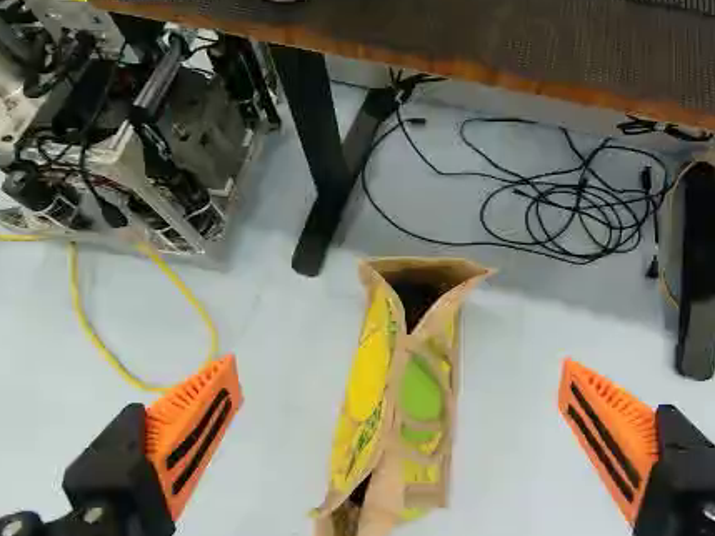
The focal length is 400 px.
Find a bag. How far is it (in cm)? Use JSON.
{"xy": [390, 458], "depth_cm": 53.2}
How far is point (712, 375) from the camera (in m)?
0.813
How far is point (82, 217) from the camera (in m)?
0.919
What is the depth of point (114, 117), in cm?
59.3
